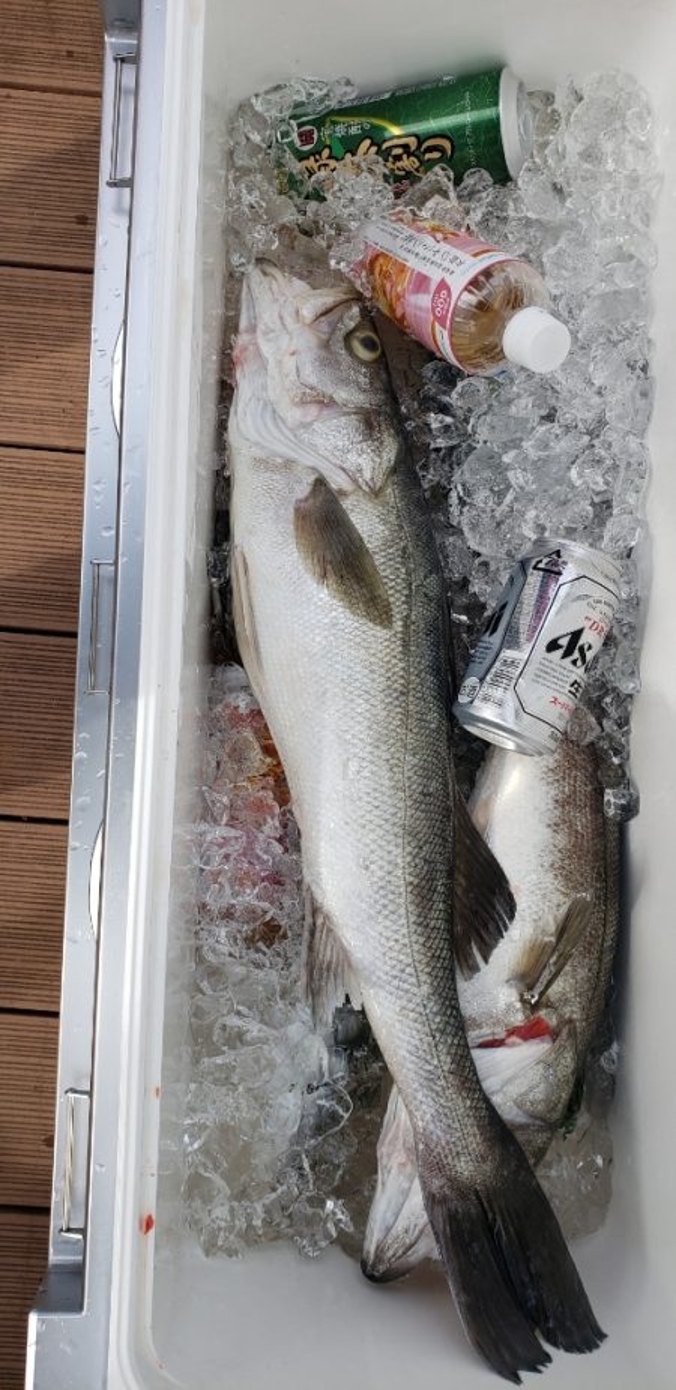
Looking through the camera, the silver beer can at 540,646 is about 31.5 in away.
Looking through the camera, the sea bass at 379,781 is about 32.2 in away.
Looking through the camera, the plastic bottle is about 31.7 in away.
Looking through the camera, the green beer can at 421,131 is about 35.0 in away.
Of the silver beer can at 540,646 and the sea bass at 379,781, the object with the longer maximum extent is the sea bass.
